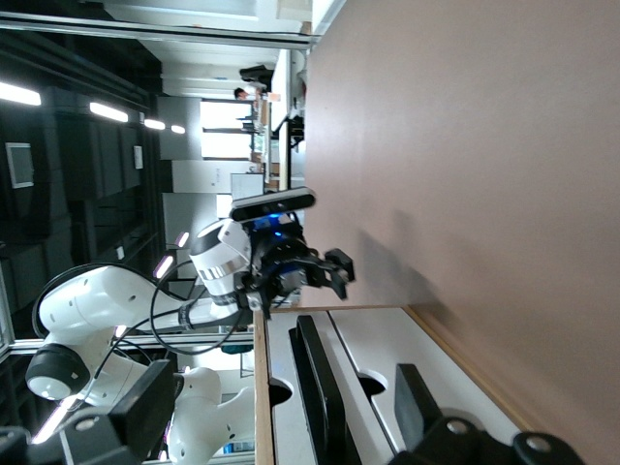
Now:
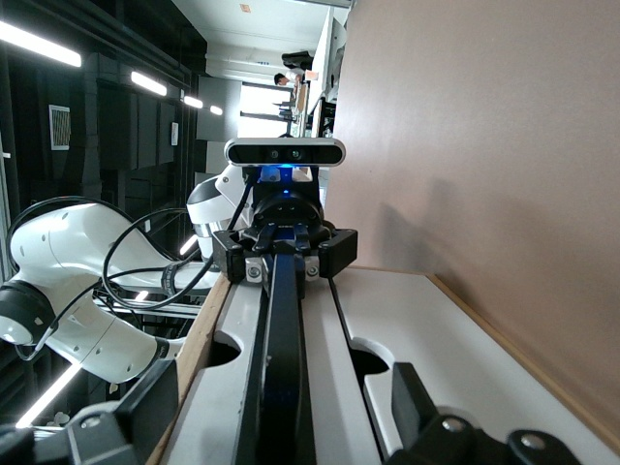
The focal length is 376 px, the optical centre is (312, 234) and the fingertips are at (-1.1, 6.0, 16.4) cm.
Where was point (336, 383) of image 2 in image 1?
[357, 403]
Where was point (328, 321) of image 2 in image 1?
[338, 353]
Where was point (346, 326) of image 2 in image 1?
[351, 359]
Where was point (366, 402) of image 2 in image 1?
[377, 416]
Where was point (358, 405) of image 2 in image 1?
[372, 417]
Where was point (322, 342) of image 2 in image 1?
[340, 375]
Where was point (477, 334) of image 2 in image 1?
[441, 356]
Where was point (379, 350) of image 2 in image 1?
[377, 375]
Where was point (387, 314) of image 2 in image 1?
[377, 345]
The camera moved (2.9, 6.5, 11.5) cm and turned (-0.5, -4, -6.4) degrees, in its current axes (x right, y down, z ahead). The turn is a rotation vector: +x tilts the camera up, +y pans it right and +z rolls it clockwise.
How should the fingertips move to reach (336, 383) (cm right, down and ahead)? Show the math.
Same point in image 1: (357, 403)
Lens distortion: small
Without the rotation = (357, 403) rotated by (0.5, 4, 6.4) degrees = (364, 406)
Shift in x = 364 - 336 = 28 px
Pixels from centre = 364 - 312 = 52 px
Depth = (focal length * move right - pixels from centre * move ahead) / shift = (376 * 2.9 - 52 * 11.5) / 28 = (1090.4 - 598) / 28 = 492.4 / 28 = 17.6 cm
Right of the camera = (x - centre x) * depth / focal length = (336 - 312) * 17.6 / 376 = 1.1 cm
Down from the camera = (y - centre y) * depth / focal length = (383 - 234) * 17.6 / 376 = 7.0 cm
Offset = (right, down, depth) - fingertips = (1.1, 7.0, 17.6) - (-1.1, 6.0, 16.4) = (2.2, 1.0, 1.2) cm
Would closing now pinch that exact spot? maybe
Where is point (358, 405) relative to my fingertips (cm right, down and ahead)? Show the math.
Same point in image 1: (372, 417)
Lens distortion: small
Without the rotation = (372, 417) rotated by (0.5, 4, 6.4) degrees = (378, 422)
Shift in x = 378 - 358 = 20 px
Pixels from centre = 378 - 312 = 66 px
Depth = (focal length * move right - pixels from centre * move ahead) / shift = (376 * 2.9 - 66 * 11.5) / 20 = (1090.4 - 759) / 20 = 331.4 / 20 = 16.6 cm
Right of the camera = (x - centre x) * depth / focal length = (358 - 312) * 16.6 / 376 = 2.0 cm
Down from the camera = (y - centre y) * depth / focal length = (405 - 234) * 16.6 / 376 = 7.5 cm
Offset = (right, down, depth) - fingertips = (2.0, 7.5, 16.6) - (-1.1, 6.0, 16.4) = (3.1, 1.5, 0.2) cm
Would closing now pinch that exact spot? maybe
